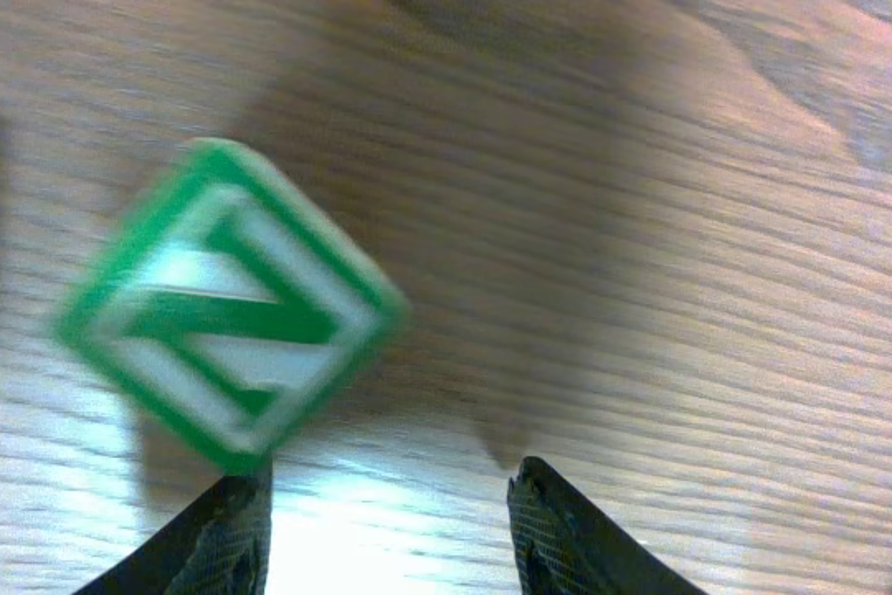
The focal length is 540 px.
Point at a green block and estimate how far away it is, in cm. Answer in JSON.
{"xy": [233, 311], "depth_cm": 5.9}
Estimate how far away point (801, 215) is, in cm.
10.0
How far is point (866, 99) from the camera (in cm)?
9.7
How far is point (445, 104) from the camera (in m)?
0.087
